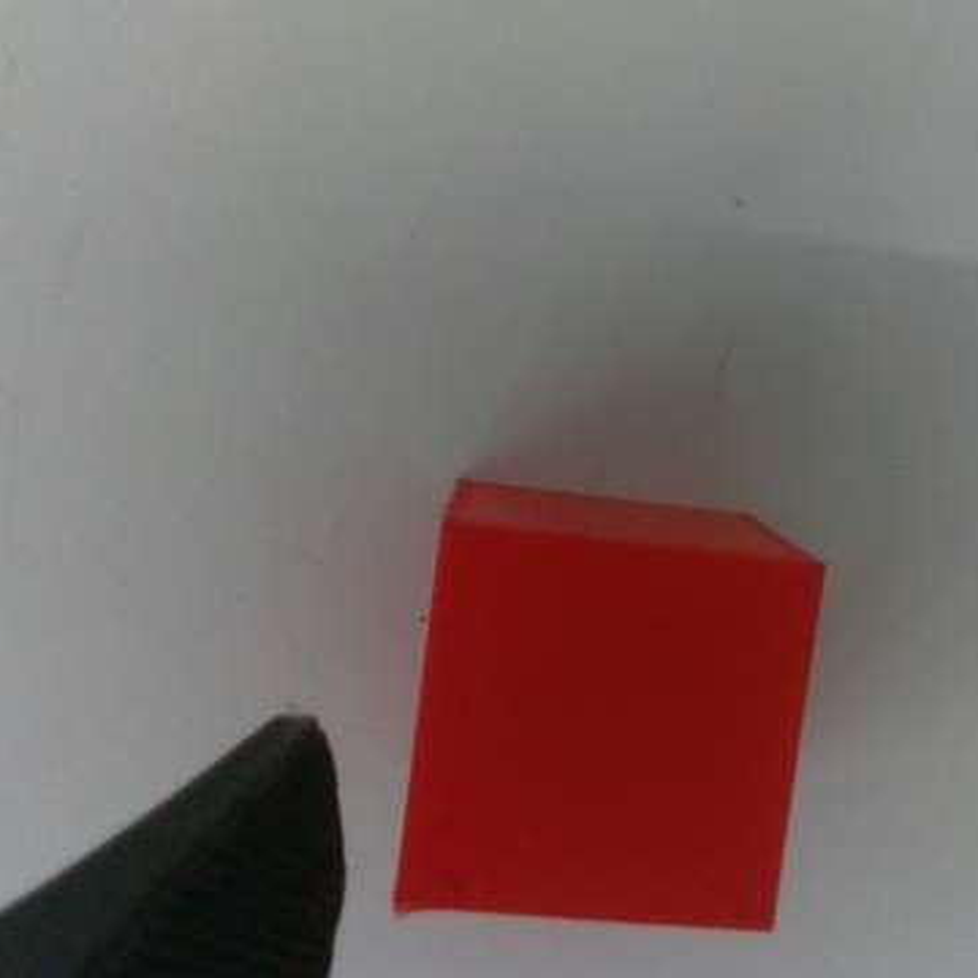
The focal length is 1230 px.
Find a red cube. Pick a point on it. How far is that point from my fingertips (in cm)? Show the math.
Where the fingertips would meet: pixel (718, 814), depth ≈ 11.9 cm
Red cube: pixel (607, 699), depth ≈ 14.9 cm
Ahead = object depth - fingertip depth = 14.9 - 11.9 = 3.0 cm
Right of the fingertips ≈ -1.2 cm
Down from the fingertips ≈ -0.6 cm
Distance = √(ahead² + right² + down²) = √(3.0² + (-1.2)² + (-0.6)²) = 3.3 cm
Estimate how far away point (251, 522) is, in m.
0.193
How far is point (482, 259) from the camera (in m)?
0.193
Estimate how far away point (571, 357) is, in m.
0.197
